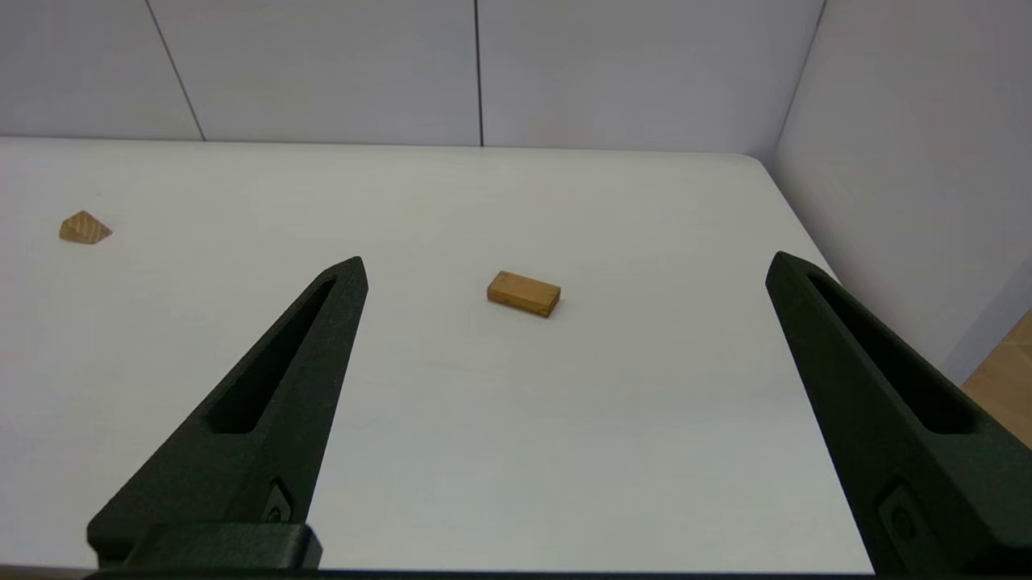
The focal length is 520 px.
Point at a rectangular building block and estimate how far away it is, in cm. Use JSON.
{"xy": [522, 294], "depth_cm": 44.6}
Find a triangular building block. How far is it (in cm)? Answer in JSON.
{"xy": [85, 228], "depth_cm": 54.5}
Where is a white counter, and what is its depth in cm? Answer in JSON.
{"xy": [500, 451], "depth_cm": 34.4}
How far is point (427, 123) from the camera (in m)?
0.694
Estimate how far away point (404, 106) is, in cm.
68.1
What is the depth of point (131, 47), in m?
0.653
